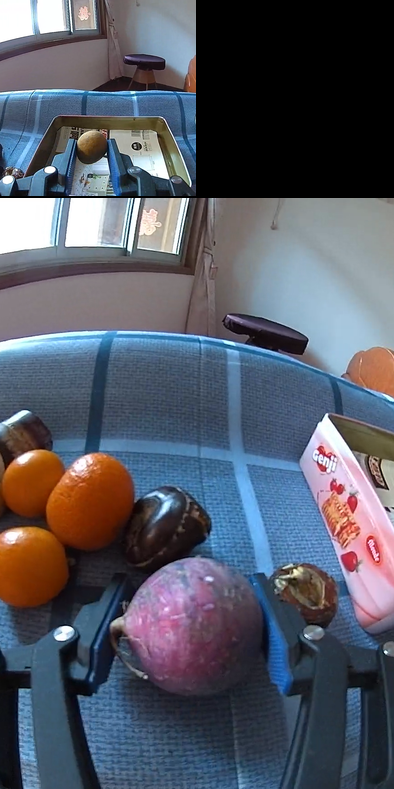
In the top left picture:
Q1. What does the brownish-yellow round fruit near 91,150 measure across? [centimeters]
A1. 2.5 cm

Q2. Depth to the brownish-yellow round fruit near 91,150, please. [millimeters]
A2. 107 mm

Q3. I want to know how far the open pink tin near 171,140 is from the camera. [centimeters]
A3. 18.6 cm

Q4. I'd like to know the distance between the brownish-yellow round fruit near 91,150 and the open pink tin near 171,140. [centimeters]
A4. 14.9 cm

